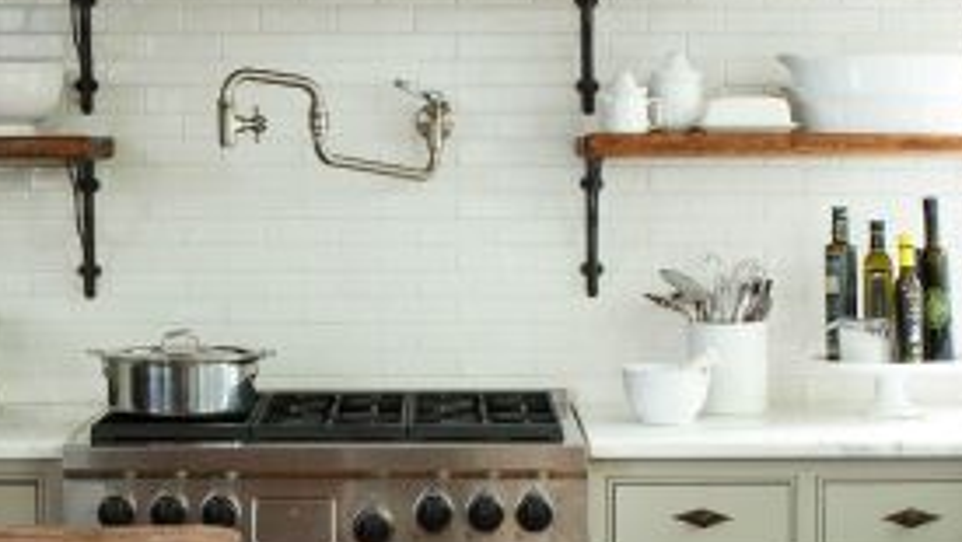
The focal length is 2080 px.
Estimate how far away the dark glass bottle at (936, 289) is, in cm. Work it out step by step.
Edges: (931, 196), (939, 361)
Real size ~ 35.5 cm
Size in the image = sqrt((939 - 931)**2 + (361 - 196)**2) = 165 px
Depth = focal length * real size / size in the image = 2080 * 35.5 / 165 = 447.5 cm
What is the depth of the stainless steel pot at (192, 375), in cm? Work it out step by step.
Edges: (96, 355), (267, 355)
Real size ~ 33.9 cm
Size in the image = 267 - 96 = 171 px
Depth = focal length * real size / size in the image = 2080 * 33.9 / 171 = 412.4 cm
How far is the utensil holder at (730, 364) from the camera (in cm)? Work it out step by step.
Edges: (729, 323), (729, 419)
Real size ~ 20.7 cm
Size in the image = 419 - 323 = 96 px
Depth = focal length * real size / size in the image = 2080 * 20.7 / 96 = 448.5 cm
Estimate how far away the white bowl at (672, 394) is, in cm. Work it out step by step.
Edges: (623, 388), (709, 388)
Real size ~ 17.5 cm
Size in the image = 709 - 623 = 86 px
Depth = focal length * real size / size in the image = 2080 * 17.5 / 86 = 423.3 cm
